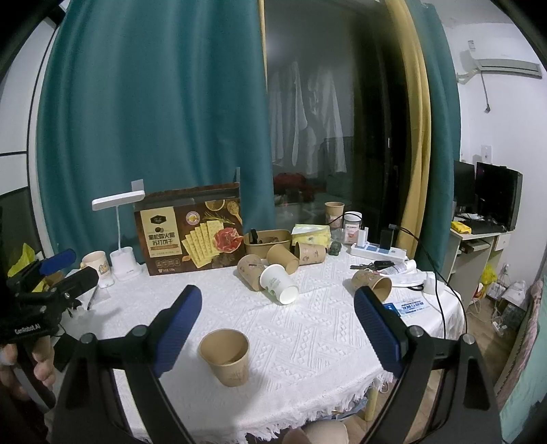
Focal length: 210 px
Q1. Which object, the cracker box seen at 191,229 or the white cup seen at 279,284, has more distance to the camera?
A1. The cracker box, it's more distant.

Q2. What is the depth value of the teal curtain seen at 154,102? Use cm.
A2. Looks like 49.8 cm.

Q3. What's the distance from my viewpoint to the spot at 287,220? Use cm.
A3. Roughly 116.1 cm from the viewpoint.

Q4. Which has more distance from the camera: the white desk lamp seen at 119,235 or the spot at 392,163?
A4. The farther one is the spot at 392,163.

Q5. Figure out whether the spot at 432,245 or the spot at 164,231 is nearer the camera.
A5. the spot at 164,231

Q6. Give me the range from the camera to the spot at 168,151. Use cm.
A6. The depth is 58.5 cm.

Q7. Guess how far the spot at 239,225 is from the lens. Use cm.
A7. I'd say 62.0 cm.

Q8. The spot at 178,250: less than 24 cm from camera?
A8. No.

